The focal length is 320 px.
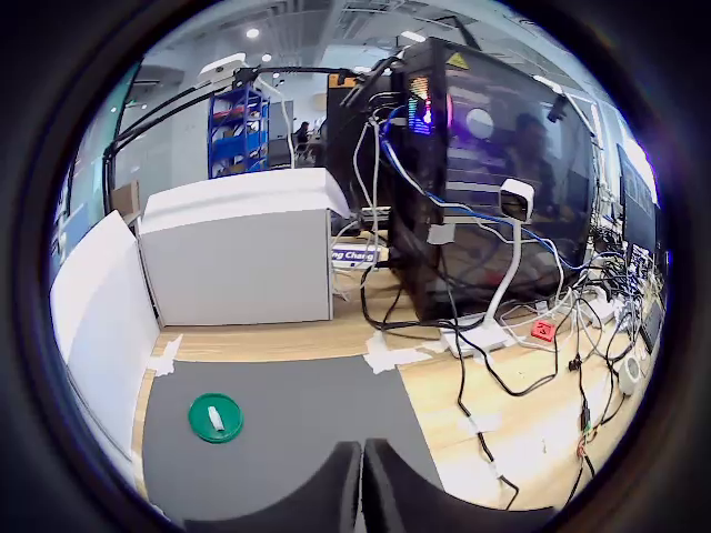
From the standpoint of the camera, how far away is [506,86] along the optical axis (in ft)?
1.077

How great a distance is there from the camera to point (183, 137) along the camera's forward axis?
3.221 metres

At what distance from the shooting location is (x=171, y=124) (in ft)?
10.003

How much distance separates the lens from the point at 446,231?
436mm

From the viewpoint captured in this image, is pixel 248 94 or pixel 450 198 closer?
pixel 450 198

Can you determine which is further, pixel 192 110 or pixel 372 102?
pixel 192 110

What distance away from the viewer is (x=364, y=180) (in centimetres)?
54.4

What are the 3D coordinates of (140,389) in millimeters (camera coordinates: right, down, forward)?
(-354, 185, 323)

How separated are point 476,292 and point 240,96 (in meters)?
3.859

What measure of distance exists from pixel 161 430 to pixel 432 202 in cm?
51.2

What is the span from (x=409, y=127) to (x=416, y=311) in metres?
0.316

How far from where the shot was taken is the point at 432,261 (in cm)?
46.5

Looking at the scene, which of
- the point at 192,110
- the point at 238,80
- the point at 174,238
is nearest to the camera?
the point at 238,80

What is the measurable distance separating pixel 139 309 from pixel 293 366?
0.959ft

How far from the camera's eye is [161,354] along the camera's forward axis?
16.10 inches

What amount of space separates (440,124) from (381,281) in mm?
351

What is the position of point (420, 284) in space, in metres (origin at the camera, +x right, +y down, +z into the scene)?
(0.100, 0.015, 0.509)

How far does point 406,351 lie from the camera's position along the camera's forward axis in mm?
450

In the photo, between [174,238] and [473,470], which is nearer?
[473,470]

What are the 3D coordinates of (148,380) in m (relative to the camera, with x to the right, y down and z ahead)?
(-0.343, 0.171, 0.347)

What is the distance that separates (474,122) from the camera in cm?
36.1

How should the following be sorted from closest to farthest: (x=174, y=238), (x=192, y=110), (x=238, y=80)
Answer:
1. (x=238, y=80)
2. (x=174, y=238)
3. (x=192, y=110)

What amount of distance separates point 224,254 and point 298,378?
0.210 metres
